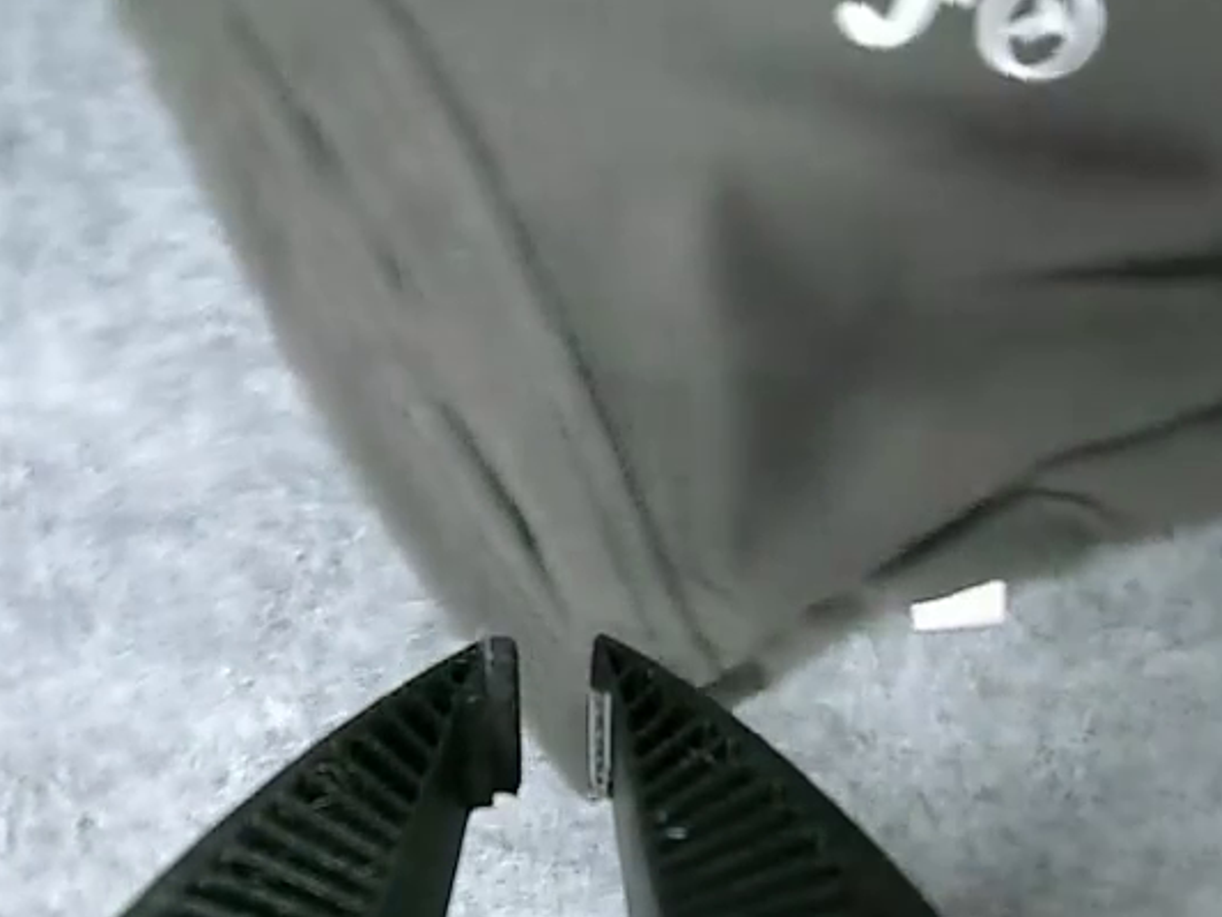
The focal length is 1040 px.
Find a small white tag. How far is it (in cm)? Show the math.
Location: (981, 605)
Edge pixels: (910, 613), (1006, 602)
Span in the image = sqrt((1006 - 910)^2 + (613 - 602)^2) = 97 px
Physical span ≈ 1.4 cm
Depth = focal length * physical span / span in the image = 1040 * 1.4 / 97 = 15.0 cm
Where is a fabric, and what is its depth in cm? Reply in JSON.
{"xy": [736, 306], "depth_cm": 15.2}
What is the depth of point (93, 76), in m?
0.15
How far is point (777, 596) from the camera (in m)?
0.16
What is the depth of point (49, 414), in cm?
16.1
